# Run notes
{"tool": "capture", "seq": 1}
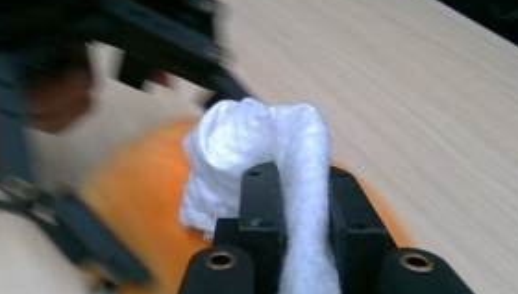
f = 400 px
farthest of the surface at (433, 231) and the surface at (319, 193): The surface at (433, 231)
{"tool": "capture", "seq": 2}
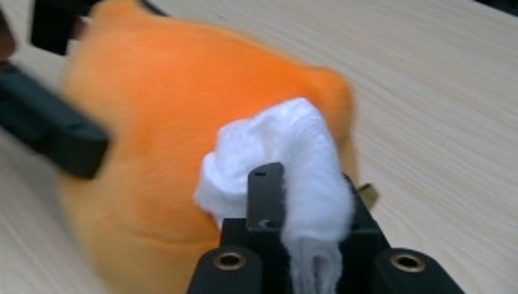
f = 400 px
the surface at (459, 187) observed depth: 27.0 cm
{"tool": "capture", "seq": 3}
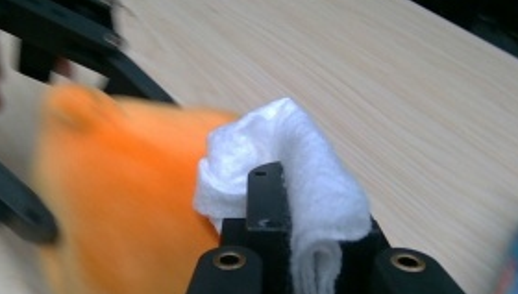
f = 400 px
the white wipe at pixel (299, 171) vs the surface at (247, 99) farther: The surface at (247, 99)
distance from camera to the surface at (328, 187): 8.5 cm
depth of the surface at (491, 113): 38.4 cm
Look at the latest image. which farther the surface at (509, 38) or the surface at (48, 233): The surface at (509, 38)
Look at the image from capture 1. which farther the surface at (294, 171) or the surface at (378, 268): The surface at (294, 171)
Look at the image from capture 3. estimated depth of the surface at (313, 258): 7.6 cm
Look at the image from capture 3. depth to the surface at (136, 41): 37.3 cm
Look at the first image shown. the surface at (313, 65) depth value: 39.0 cm
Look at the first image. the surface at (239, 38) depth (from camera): 40.7 cm
